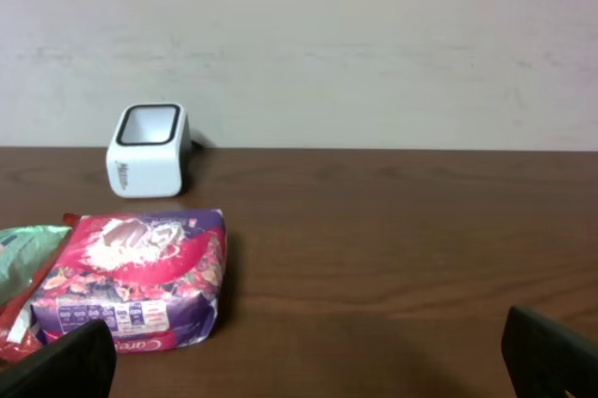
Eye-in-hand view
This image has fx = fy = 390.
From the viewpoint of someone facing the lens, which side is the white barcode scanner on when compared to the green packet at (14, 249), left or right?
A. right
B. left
B
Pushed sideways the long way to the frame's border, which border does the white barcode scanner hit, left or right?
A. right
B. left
A
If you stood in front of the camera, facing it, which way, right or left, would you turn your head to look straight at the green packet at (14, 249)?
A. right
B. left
A
